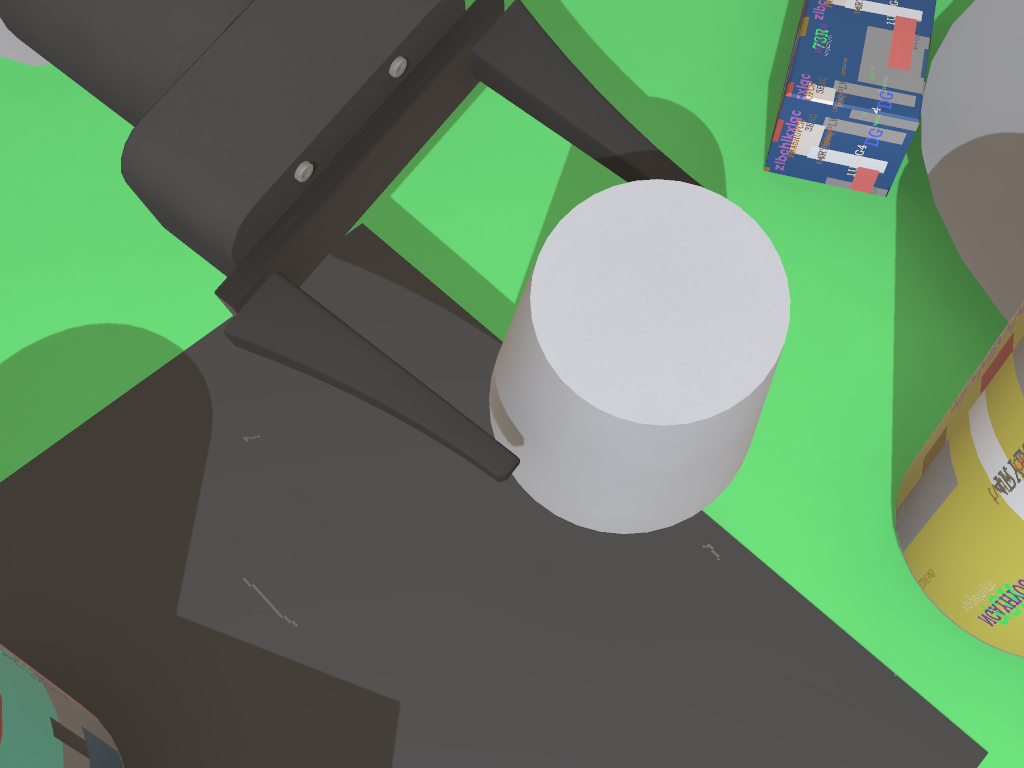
Q1. What's the camera's distance to point (768, 282) (cm)?
A1. 21.2 centimeters

Q2. How far into the scene is point (829, 48), counting from the camera (cm)?
A2. 36.8 centimeters

Q3. how far the cup at (640, 356) from point (973, 615)
In cm, please.
A3. 14.3 centimeters

Q4. Distance of the cup at (640, 356) from the lens (cm)?
A4. 20.9 centimeters

Q5. Is point (959, 533) further away from the camera than point (701, 440)?
A5. yes

